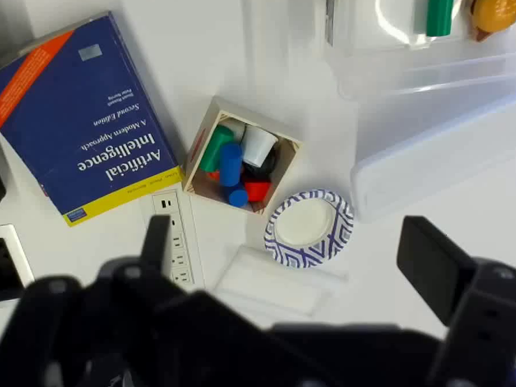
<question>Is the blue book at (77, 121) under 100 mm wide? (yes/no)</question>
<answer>No.</answer>
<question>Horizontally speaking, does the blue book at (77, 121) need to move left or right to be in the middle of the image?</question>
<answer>Right.</answer>
